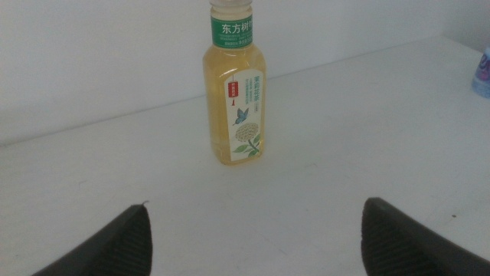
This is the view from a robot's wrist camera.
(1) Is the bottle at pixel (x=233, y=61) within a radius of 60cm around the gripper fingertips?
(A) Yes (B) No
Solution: (A) Yes
